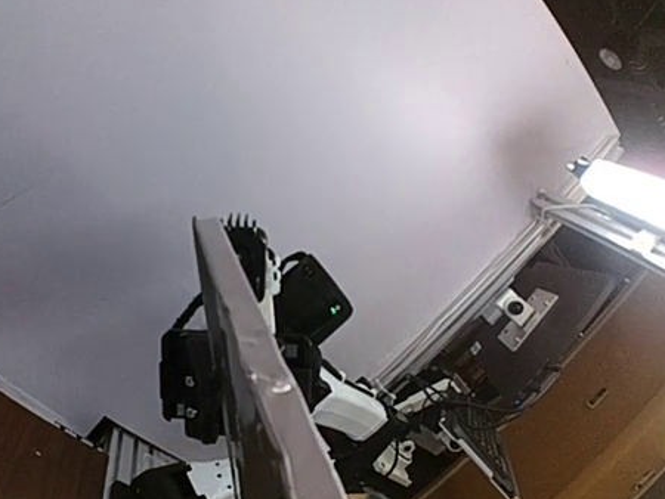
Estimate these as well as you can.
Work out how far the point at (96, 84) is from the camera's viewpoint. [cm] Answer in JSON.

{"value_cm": 54.5}

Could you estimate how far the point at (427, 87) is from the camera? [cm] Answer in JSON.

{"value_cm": 65.7}

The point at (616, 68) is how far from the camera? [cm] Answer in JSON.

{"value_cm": 213.7}

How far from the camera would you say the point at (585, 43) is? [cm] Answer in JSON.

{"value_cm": 204.1}

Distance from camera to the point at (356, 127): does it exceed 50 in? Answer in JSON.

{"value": false}

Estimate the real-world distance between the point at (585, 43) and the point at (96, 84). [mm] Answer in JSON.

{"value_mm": 2262}

